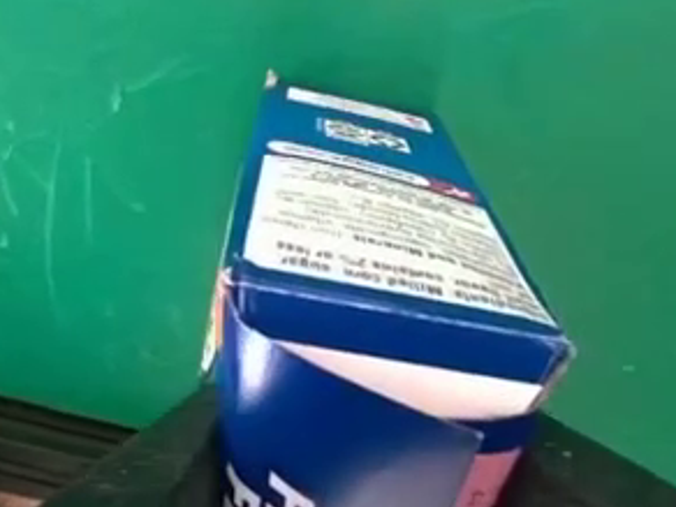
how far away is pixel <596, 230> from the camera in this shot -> 20.0cm
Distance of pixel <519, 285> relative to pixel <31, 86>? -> 14.6cm
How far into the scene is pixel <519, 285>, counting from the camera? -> 8.5cm
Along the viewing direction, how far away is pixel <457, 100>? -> 18.7cm
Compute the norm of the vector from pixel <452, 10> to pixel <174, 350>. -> 11.6cm
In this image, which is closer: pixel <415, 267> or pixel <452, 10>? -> Pixel <415, 267>
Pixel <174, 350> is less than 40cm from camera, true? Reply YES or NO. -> YES
